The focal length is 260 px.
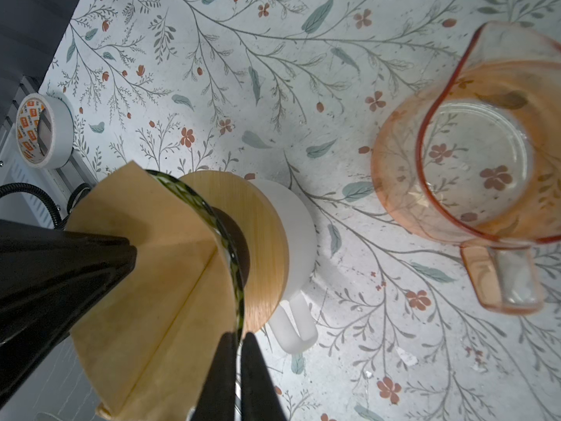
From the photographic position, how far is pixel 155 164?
27.6cm

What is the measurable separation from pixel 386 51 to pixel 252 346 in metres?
0.221

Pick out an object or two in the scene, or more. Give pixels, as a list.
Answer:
- white mug (299, 220)

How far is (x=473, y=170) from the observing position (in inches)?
8.16

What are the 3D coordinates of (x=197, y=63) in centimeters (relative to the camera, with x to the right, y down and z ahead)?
(-8.6, -14.3, 25.3)

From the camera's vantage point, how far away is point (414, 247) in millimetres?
220

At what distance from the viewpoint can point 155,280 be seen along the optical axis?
0.437 ft

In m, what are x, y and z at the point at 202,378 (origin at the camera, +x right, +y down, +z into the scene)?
(-0.032, 0.063, 0.105)

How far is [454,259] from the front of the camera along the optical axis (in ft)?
0.705

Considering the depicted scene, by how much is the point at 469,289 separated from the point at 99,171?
0.387 m

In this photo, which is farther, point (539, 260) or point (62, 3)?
point (62, 3)

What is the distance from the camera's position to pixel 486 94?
0.201 m

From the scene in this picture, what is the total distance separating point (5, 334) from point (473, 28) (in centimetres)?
30.7

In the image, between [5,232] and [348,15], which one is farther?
[348,15]

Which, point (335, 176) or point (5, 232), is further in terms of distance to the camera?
point (335, 176)

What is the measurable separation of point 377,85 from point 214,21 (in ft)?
0.546

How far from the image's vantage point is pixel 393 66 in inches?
8.36

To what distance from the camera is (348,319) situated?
236 millimetres
